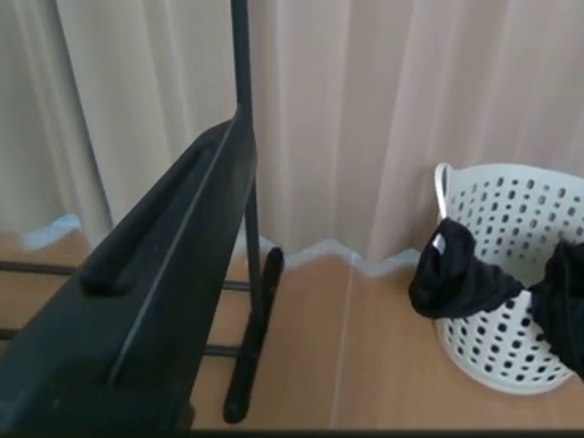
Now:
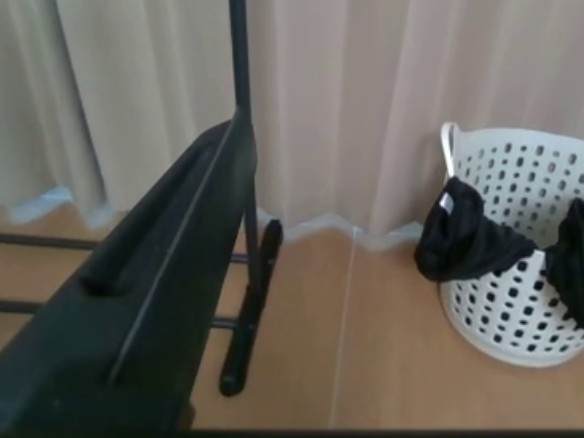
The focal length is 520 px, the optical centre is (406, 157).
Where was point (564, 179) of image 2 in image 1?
[553, 211]
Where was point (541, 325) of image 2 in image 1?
[529, 357]
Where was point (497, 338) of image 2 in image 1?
[487, 368]
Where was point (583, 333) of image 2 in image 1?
[567, 366]
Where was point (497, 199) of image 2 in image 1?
[489, 230]
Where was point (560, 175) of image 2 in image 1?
[550, 208]
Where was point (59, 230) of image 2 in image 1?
[70, 258]
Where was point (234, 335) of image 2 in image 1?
[237, 363]
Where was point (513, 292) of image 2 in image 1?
[502, 327]
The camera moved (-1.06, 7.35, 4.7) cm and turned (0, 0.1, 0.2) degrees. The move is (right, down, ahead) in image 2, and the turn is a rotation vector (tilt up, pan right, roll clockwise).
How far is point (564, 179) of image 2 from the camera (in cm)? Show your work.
Same point in image 1: (553, 211)
Lens distortion: small
Without the rotation = (553, 211) rotated by (0, -0.1, -0.2) degrees = (552, 210)
Parallax in y = 210 − 179 = 31 px
Pixels from centre = 210 − 157 = 53 px
Depth = (focal length × move down − pixels from centre × move ahead) ÷ parallax = (520 × 7.35 − 53 × 4.7) ÷ 31 = (3822 − 249.1) ÷ 31 = 3572.9 ÷ 31 = 115.3 cm
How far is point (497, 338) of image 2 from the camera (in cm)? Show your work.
Same point in image 1: (487, 368)
Lens distortion: small
Without the rotation = (487, 368) rotated by (0, -0.1, -0.2) degrees = (487, 368)
Parallax in y = 368 − 338 = 30 px
Pixels from centre = 368 − 157 = 211 px
Depth = (focal length × move down − pixels from centre × move ahead) ÷ parallax = (520 × 7.35 − 211 × 4.7) ÷ 30 = (3822 − 991.7) ÷ 30 = 2830.3 ÷ 30 = 94.3 cm
